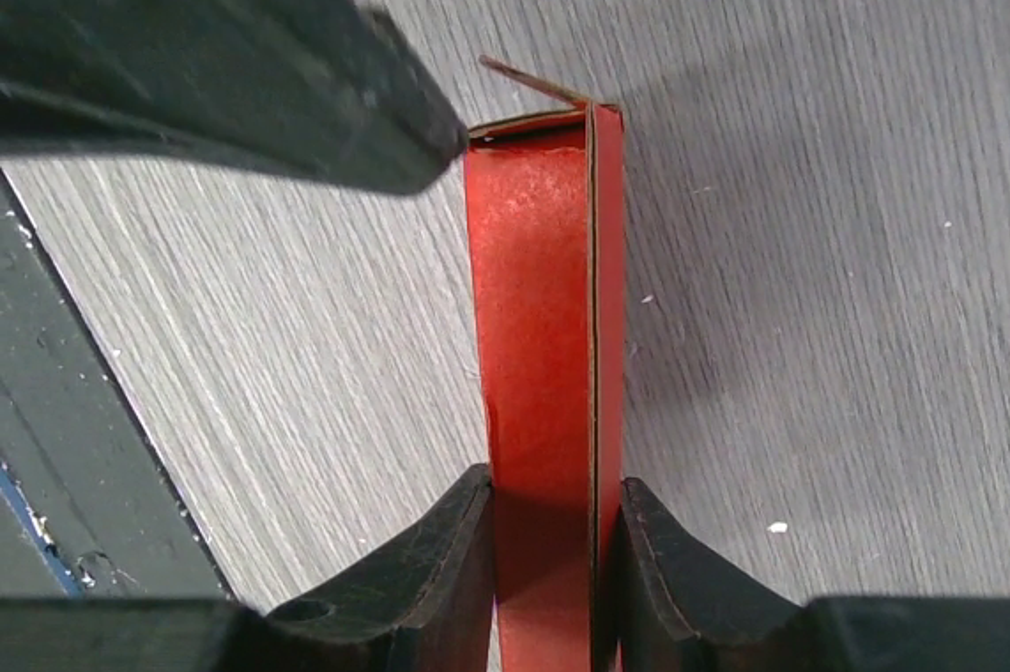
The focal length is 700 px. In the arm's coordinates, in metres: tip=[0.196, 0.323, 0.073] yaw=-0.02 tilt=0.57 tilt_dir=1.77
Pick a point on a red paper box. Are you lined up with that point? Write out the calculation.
Red paper box: at (540, 172)
Spot straight below the gripper: (555, 484)
Gap right in the image ≈ 0.002 m
Gap up in the image ≈ 0.063 m
Image right, in the arm's axes = (cos(yaw), sin(yaw)) = (cos(-0.02), sin(-0.02)) = (1.000, -0.020)
Image up, in the arm's axes = (-sin(yaw), cos(yaw)) = (0.020, 1.000)
Move = gap right * image right + gap up * image up = 0.002 * (1.000, -0.020) + 0.063 * (0.020, 1.000) = (0.003, 0.063) m
New position = tip + move = (0.196, 0.323) + (0.003, 0.063) = (0.199, 0.386) m
Distance to move = sqrt(0.003^2 + 0.063^2) = 0.063 m
Lined up (within 0.02 m)? 0.063 >= 0.02, so no
